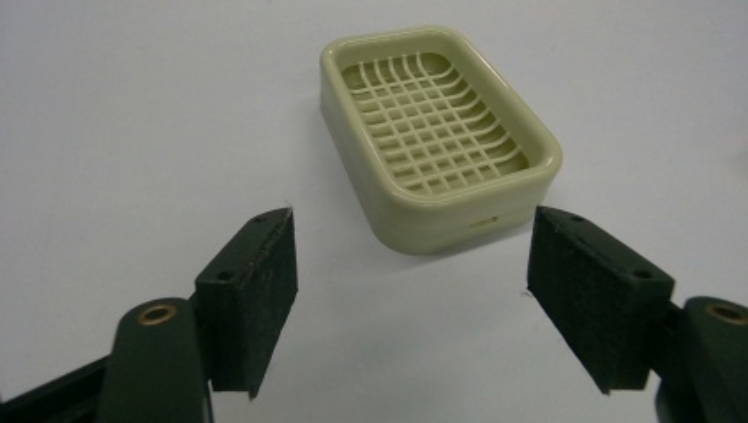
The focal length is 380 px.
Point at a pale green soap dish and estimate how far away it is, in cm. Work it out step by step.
Pixel: (450, 150)
Endpoints: (346, 165), (518, 96)
Span in pixels = √((518 − 346)² + (165 − 96)²) = 185 px
Actual span ≈ 8.9 cm
Distance from the camera = focal length × actual span ÷ span in pixels = 380 × 8.9 ÷ 185 = 18.3 cm
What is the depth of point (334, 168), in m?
0.195
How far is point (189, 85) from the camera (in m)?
0.229
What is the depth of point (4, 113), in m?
0.208
